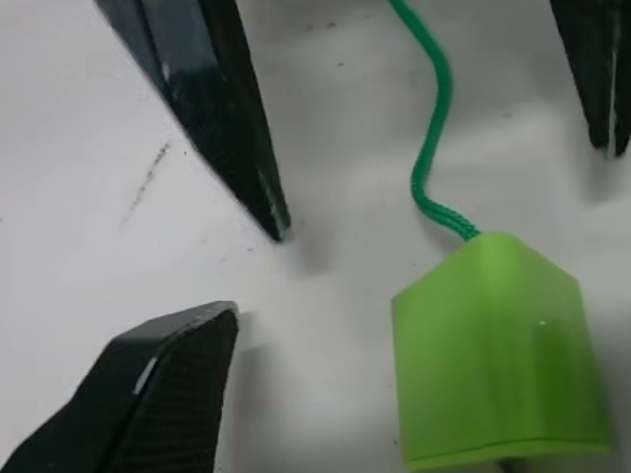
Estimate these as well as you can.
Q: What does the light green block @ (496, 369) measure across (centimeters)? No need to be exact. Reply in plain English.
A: The light green block @ (496, 369) is roughly 3 cm across.
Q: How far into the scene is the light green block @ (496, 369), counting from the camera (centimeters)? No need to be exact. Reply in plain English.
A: Relative to the camera, the light green block @ (496, 369) sits at a depth of 8 cm.
